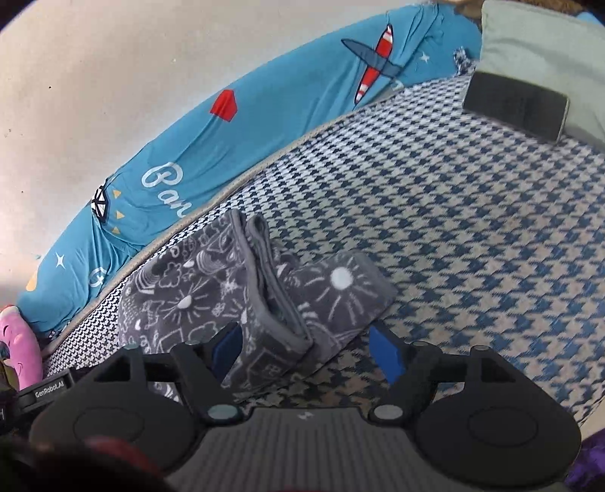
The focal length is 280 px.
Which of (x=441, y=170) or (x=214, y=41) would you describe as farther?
(x=214, y=41)

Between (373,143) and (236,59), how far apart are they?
36.0 cm

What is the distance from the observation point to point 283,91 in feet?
1.500

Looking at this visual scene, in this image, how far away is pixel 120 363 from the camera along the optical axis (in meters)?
0.072

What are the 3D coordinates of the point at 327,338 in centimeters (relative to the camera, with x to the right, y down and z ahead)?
(1.7, 5.6, 20.1)

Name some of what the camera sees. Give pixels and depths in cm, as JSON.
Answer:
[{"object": "houndstooth bed cover", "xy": [454, 227], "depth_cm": 24.6}]

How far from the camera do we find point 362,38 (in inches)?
16.85

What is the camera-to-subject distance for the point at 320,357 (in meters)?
0.205

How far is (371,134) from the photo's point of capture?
0.405 m

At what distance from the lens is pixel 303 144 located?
48.7 centimetres

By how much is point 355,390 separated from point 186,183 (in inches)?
18.59

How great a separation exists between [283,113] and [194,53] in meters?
0.248

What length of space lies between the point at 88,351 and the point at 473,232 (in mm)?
676

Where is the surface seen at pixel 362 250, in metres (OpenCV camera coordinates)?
(0.057, -0.012, 0.279)

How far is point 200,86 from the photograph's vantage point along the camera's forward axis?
483 millimetres

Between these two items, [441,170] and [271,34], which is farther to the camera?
[271,34]

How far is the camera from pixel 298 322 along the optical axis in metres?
0.205

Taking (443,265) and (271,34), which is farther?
(271,34)
